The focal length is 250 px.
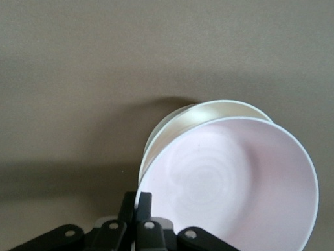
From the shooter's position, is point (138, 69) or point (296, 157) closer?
point (296, 157)

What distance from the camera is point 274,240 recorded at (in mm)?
189

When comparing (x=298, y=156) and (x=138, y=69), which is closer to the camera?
(x=298, y=156)

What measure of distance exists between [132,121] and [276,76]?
0.138 m

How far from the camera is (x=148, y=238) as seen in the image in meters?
0.111

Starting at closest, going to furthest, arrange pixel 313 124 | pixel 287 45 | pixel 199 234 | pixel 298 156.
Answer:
pixel 199 234
pixel 298 156
pixel 287 45
pixel 313 124

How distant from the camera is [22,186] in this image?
0.197m

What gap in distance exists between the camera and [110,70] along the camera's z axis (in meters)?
0.194

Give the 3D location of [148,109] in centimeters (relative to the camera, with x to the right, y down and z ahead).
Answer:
(-1.6, -1.3, 21.0)

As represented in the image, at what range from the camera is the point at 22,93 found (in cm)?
18.1

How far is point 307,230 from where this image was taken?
17.7 cm

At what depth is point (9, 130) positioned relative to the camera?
0.606 feet

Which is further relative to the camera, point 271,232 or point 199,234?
point 271,232

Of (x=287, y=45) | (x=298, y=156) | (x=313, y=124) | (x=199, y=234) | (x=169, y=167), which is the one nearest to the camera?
(x=199, y=234)

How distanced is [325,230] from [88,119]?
296 millimetres

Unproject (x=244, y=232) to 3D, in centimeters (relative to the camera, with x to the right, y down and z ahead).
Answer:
(6.2, 8.5, 20.4)

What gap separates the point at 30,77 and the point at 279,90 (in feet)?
0.704

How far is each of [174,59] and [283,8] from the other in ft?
0.352

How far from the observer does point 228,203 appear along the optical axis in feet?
0.703

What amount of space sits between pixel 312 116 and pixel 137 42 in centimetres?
18.9

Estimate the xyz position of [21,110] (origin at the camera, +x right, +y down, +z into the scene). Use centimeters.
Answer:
(-11.1, -1.1, 18.3)

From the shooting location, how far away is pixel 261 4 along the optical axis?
214mm

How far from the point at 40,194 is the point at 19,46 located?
4.63 inches
